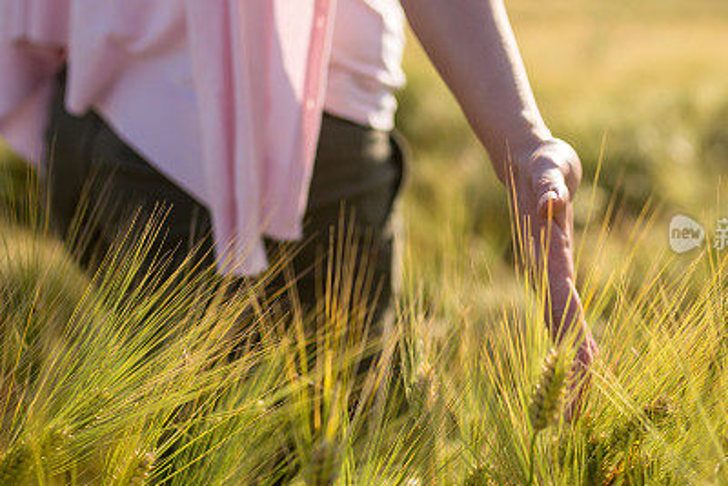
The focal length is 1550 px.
Q: Looking at this photo, would you say point x=141, y=437 is nearer to the camera than the dark trousers at pixel x=182, y=222? Write 1 for yes and 0 for no.
A: 1
Q: From the camera's point of view, which is nearer: point x=465, y=483 or point x=48, y=70?
A: point x=465, y=483
Q: How far do you reckon the dark trousers at pixel x=182, y=222 is from point x=279, y=102 (meters)?
A: 0.17 meters
